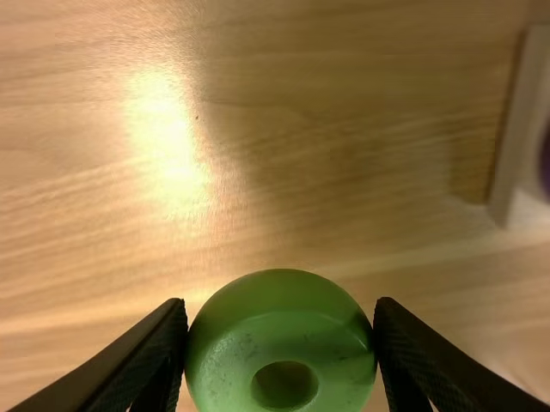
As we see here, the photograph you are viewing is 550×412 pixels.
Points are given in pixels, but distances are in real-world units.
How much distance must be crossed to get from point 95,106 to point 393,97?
117 millimetres

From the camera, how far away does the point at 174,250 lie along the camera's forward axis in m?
0.165

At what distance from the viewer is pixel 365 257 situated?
17.8cm

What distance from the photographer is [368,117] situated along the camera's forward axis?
140 millimetres

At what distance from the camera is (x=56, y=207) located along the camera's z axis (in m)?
0.147

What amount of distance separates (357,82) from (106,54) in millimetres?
94

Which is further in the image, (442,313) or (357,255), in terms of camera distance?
(442,313)

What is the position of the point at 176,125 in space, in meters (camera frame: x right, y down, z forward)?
(-0.040, -0.032, 0.134)

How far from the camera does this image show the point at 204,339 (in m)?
0.078

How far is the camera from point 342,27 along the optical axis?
0.122m

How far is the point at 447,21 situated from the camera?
0.406 feet

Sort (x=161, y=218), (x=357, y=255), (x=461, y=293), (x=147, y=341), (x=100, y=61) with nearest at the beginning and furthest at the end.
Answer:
(x=147, y=341) → (x=100, y=61) → (x=161, y=218) → (x=357, y=255) → (x=461, y=293)

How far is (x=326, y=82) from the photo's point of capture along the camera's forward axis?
131 millimetres

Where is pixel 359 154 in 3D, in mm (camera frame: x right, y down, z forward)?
(36, -22, 148)

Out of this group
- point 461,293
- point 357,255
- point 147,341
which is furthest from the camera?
point 461,293

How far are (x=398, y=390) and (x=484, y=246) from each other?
136 millimetres

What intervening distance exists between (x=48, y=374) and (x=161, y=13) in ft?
0.707

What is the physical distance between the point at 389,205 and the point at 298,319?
0.338 feet

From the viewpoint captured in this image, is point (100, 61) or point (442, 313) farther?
point (442, 313)

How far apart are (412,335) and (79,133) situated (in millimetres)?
136

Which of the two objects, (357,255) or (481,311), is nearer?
(357,255)

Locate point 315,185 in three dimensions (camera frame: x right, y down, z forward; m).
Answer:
(0.017, -0.008, 0.154)

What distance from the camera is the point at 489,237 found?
179mm
